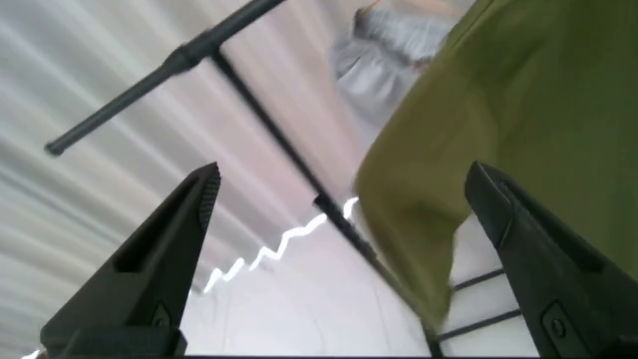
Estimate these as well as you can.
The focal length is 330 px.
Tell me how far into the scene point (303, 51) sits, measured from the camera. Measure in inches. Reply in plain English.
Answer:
Looking through the camera, point (303, 51) is about 44.7 in away.
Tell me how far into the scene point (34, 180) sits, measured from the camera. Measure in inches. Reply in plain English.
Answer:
Looking through the camera, point (34, 180) is about 51.5 in away.
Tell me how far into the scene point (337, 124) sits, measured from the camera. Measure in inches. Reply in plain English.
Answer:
Looking through the camera, point (337, 124) is about 53.5 in away.
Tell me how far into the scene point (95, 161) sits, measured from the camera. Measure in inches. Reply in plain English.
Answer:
Looking through the camera, point (95, 161) is about 51.3 in away.
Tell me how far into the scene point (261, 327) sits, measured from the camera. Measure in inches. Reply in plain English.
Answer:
Looking through the camera, point (261, 327) is about 58.6 in away.
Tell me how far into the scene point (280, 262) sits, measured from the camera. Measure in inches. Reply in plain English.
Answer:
Looking through the camera, point (280, 262) is about 66.8 in away.
